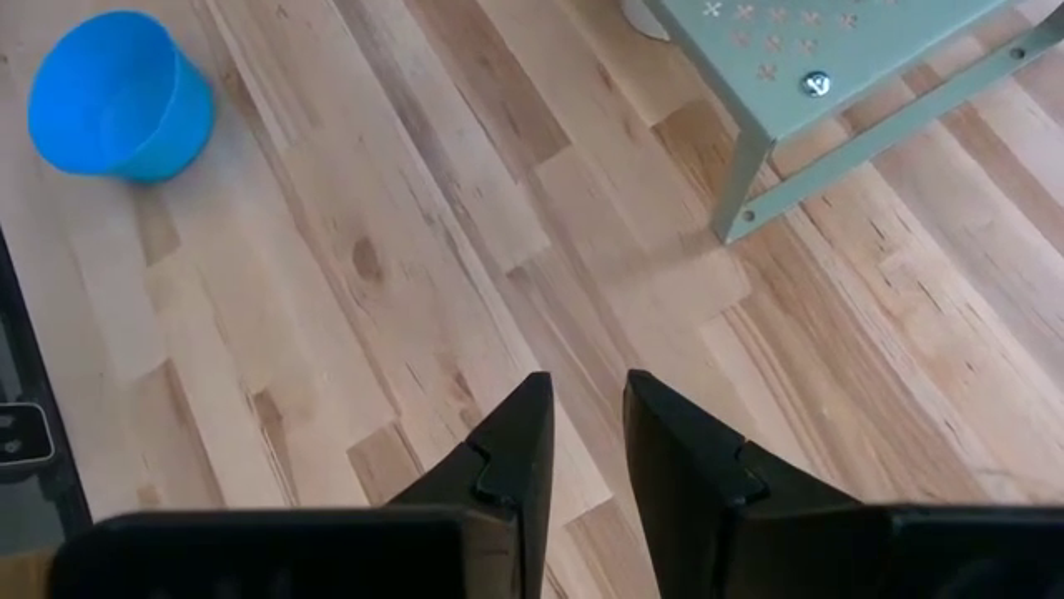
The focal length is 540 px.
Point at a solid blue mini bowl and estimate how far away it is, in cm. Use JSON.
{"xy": [120, 97], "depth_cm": 40.8}
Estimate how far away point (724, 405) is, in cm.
29.9
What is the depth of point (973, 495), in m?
0.269
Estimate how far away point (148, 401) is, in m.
0.369
